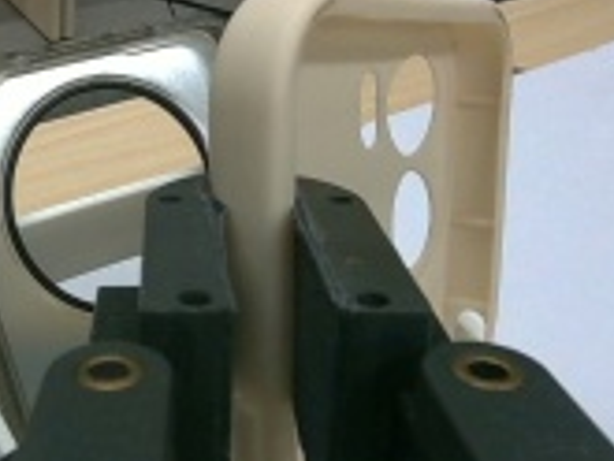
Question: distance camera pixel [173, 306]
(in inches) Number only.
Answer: 3.1

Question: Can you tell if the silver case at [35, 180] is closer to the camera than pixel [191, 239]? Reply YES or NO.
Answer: NO

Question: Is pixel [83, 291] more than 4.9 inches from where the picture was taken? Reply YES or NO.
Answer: YES

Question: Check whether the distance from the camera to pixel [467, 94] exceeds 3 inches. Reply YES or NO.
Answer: YES

